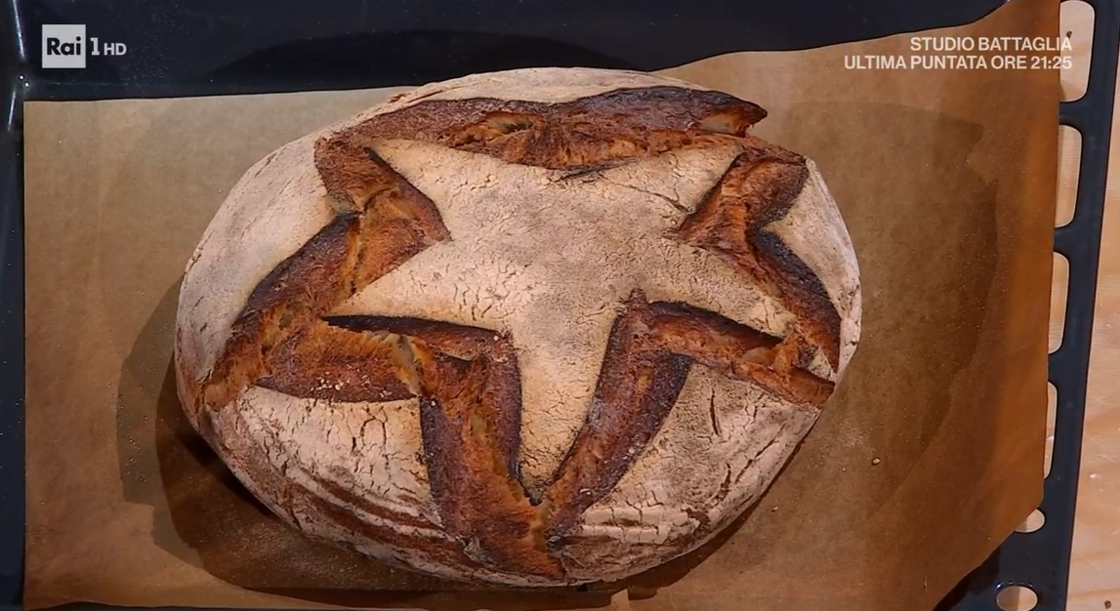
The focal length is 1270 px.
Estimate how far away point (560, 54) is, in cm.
62.8
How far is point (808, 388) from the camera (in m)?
0.525
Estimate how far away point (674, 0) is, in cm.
62.6
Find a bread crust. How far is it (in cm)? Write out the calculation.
Location: (522, 326)
Endpoints: (181, 365), (858, 287)
Apparent size = sqrt((858 - 181)^2 + (365 - 287)^2) = 681 px
Actual size ≈ 27.5 cm
Depth = focal length * actual size / apparent size = 1270 * 27.5 / 681 = 51.3 cm
